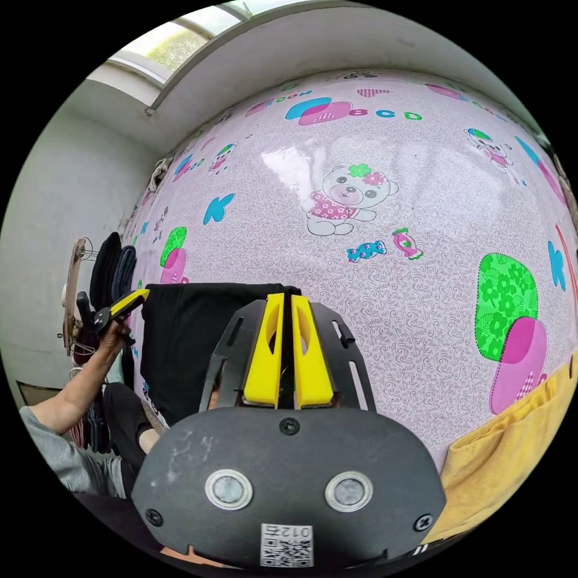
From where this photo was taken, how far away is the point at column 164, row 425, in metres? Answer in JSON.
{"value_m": 0.55}

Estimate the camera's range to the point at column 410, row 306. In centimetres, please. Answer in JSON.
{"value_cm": 26}

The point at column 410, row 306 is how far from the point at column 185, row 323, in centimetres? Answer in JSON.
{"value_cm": 62}

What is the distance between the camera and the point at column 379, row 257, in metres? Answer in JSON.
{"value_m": 0.30}

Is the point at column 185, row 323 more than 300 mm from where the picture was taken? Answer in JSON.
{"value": true}

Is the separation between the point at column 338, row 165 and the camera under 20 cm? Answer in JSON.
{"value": false}

